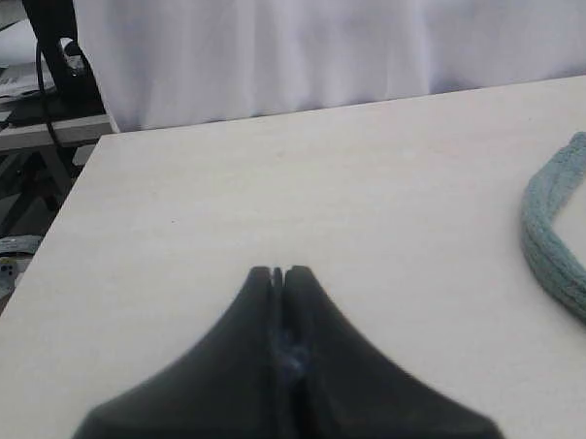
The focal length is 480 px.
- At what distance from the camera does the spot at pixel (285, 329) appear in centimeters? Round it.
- Somewhere near 10 cm.
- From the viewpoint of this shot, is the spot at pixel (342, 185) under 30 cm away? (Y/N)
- N
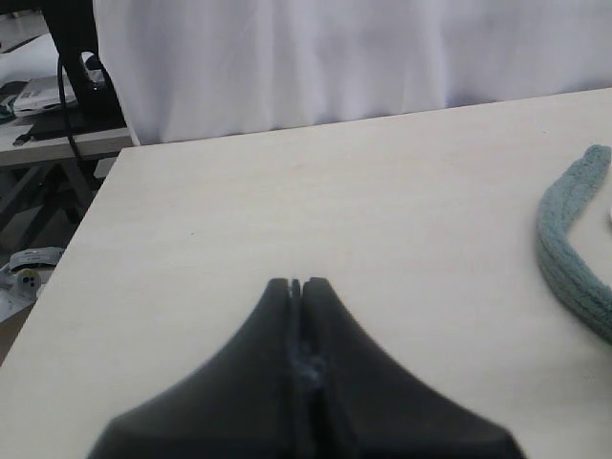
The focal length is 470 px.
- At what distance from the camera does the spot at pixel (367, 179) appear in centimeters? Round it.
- Somewhere near 54 cm.
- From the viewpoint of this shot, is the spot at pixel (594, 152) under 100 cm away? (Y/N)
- Y
